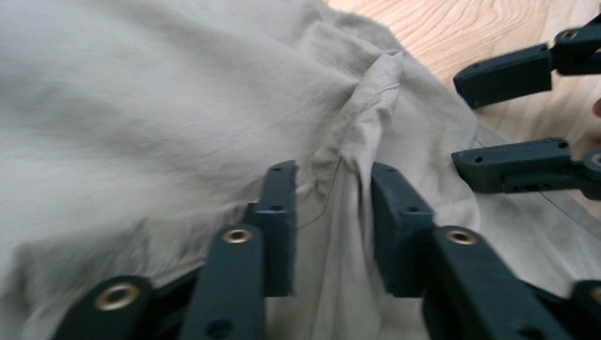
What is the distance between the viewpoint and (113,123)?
11.8 cm

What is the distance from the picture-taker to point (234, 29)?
161 millimetres

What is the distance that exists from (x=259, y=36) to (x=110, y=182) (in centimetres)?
10.2

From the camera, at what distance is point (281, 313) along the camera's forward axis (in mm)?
90

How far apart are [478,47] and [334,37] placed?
0.101 metres

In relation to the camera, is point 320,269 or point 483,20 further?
point 483,20

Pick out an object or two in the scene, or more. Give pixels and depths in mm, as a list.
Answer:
- cloth [354, 142]: 107 mm

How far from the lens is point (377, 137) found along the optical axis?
0.111 meters

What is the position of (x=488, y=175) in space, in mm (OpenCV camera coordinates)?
(65, 2, 107)

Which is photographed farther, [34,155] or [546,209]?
[546,209]

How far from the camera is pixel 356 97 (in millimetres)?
124

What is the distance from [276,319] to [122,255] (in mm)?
50

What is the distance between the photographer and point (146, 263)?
93mm

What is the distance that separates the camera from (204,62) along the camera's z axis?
148 mm

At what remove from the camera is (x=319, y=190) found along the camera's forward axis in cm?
11.3

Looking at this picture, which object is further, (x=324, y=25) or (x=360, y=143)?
(x=324, y=25)

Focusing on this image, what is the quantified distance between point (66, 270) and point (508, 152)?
141 mm

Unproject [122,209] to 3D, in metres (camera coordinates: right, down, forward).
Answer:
(-0.057, 0.013, 0.099)
